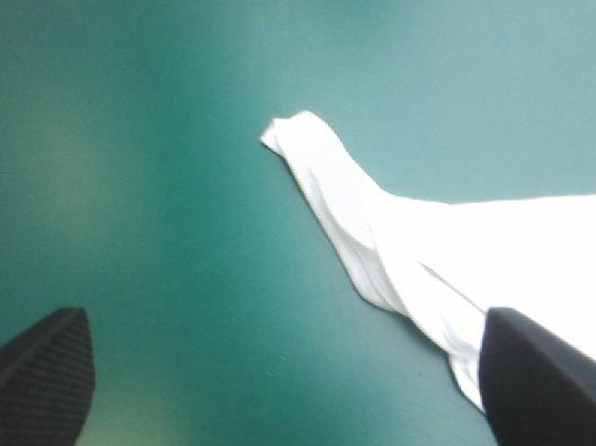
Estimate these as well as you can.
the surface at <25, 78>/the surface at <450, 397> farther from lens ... The surface at <25, 78>.
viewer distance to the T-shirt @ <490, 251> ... 368 millimetres.
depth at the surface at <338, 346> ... 368 millimetres.
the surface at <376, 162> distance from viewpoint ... 402 millimetres.
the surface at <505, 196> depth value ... 387 millimetres.
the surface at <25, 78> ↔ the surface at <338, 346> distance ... 330 millimetres.
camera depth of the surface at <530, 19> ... 424 millimetres.
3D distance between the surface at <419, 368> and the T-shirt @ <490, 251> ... 90 millimetres.
